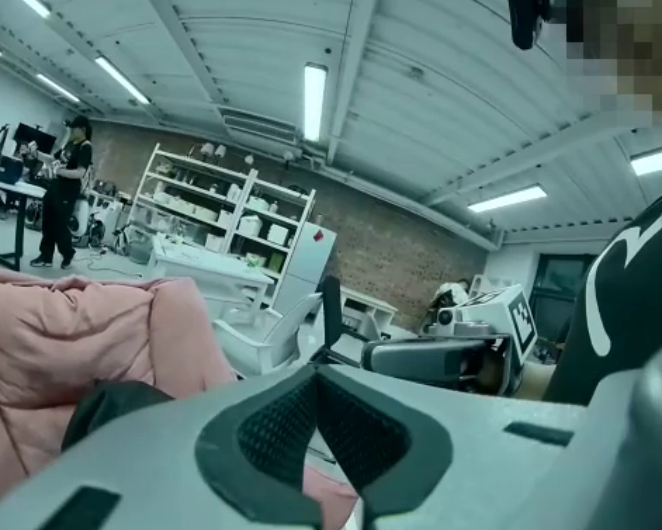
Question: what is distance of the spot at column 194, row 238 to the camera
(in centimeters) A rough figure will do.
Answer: 292cm.

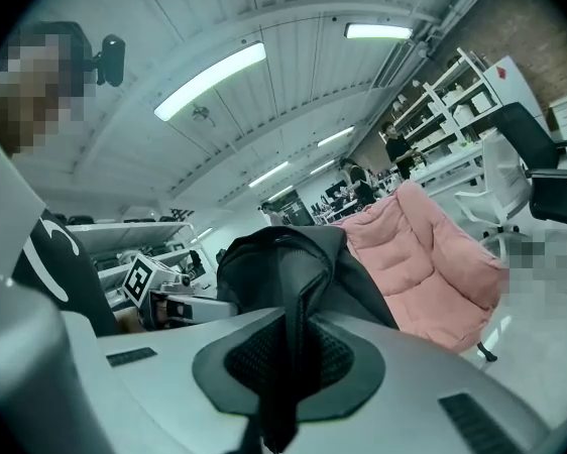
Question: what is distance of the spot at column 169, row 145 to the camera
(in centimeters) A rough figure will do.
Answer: 188cm.

